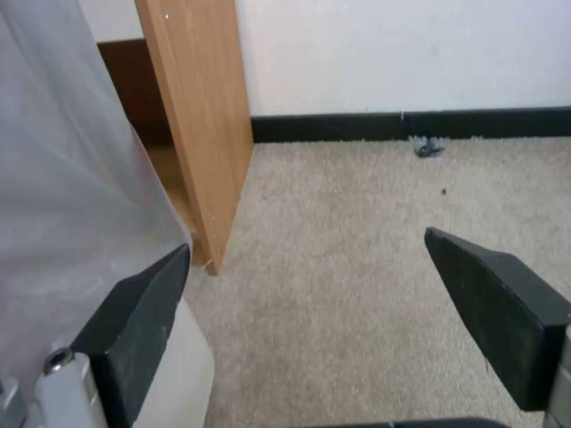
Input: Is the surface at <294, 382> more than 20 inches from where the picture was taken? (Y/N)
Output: N
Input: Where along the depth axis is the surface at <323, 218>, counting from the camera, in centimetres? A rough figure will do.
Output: 55 centimetres
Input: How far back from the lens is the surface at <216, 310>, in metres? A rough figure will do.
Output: 0.45 metres
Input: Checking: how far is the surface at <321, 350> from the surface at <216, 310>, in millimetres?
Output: 167 millimetres
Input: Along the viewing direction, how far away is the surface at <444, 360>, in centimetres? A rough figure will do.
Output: 37 centimetres
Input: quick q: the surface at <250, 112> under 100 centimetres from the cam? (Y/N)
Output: Y
